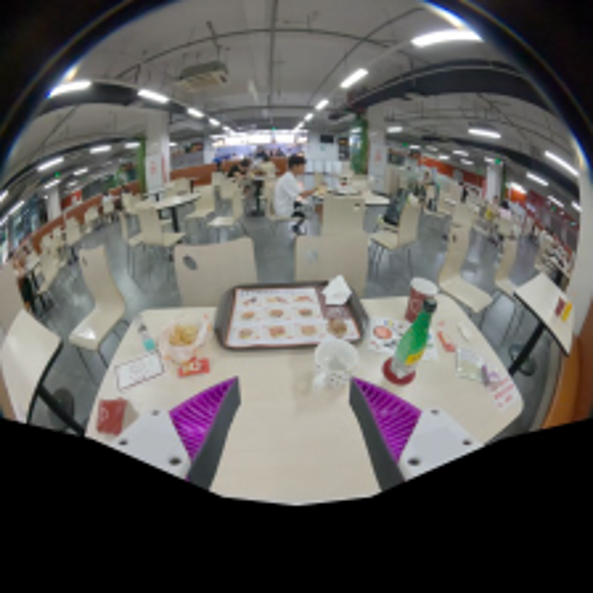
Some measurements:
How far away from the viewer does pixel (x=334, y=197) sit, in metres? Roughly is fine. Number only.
1.70
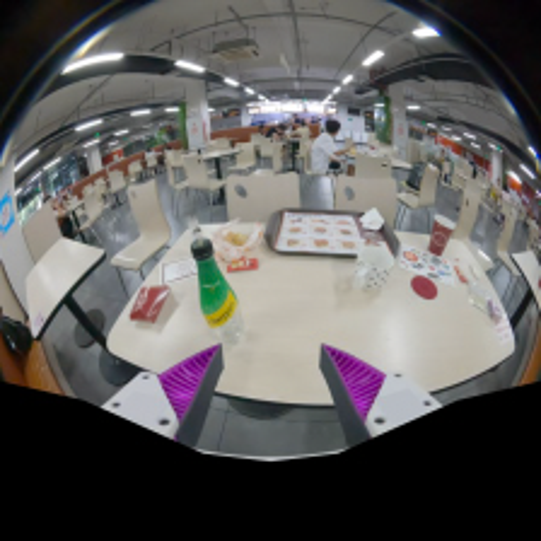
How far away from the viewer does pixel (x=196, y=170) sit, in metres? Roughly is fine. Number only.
2.11
